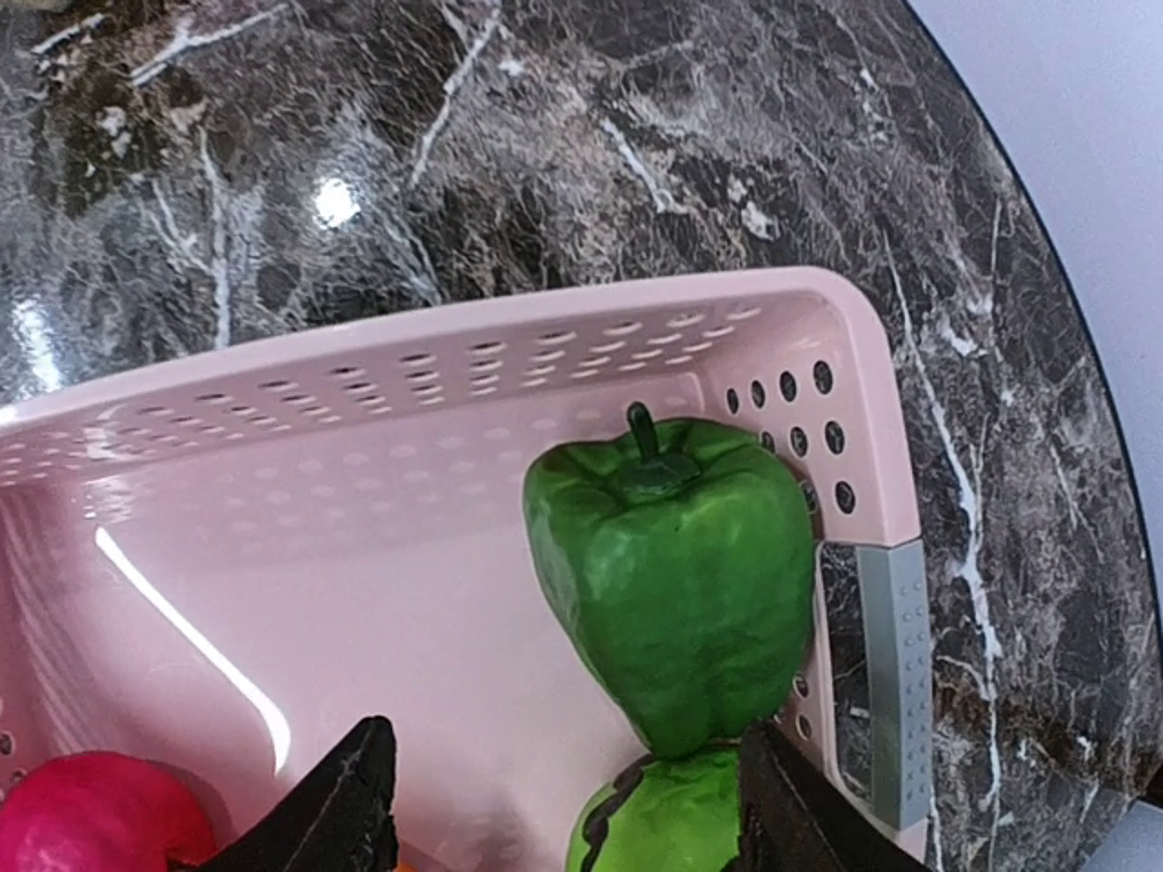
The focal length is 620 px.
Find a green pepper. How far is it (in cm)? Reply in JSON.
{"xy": [673, 545], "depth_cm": 13.1}
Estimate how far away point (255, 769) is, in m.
0.173
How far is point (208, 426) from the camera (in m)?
0.142
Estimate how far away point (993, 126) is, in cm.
26.2
